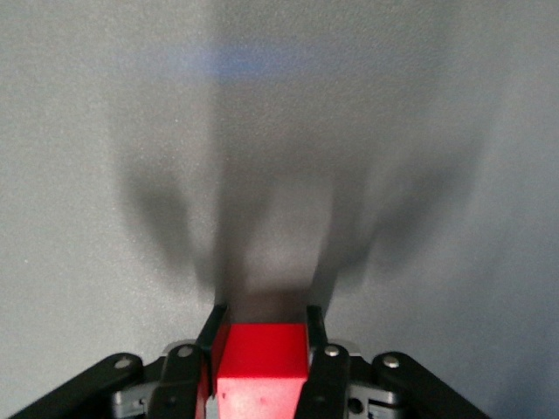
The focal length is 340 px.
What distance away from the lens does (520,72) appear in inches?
4.76

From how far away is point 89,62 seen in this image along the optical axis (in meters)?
0.109

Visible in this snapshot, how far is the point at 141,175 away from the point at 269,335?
0.277 feet

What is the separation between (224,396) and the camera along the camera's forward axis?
125 mm

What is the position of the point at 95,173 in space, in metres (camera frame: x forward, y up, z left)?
(0.122, 0.014, 0.068)

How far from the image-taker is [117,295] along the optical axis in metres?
0.143

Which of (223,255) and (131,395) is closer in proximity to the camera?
(131,395)

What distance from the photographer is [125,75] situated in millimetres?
112

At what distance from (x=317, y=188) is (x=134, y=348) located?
11.3 centimetres

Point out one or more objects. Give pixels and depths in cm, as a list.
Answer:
- red cube (261, 353): 13.6 cm

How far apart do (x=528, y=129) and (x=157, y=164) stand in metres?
0.142

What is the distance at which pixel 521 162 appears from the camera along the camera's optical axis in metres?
0.135

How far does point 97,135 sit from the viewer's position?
117 millimetres

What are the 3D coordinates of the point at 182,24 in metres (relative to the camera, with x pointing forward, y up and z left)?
(0.106, 0.059, 0.031)

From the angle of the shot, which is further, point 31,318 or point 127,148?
point 31,318

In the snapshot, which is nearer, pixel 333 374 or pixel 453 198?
pixel 333 374

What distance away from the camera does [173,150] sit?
4.80 inches

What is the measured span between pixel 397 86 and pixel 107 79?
0.327 feet
